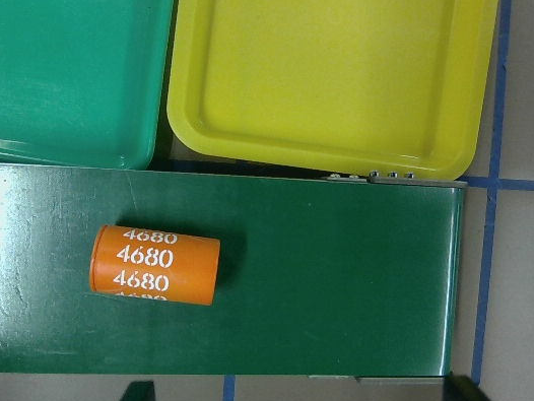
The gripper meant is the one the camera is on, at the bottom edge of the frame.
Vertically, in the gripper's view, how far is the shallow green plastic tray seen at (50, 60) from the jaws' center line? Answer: up: 161 mm
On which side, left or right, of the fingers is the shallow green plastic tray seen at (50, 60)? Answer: left
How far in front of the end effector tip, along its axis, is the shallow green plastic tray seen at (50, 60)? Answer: about 246 mm
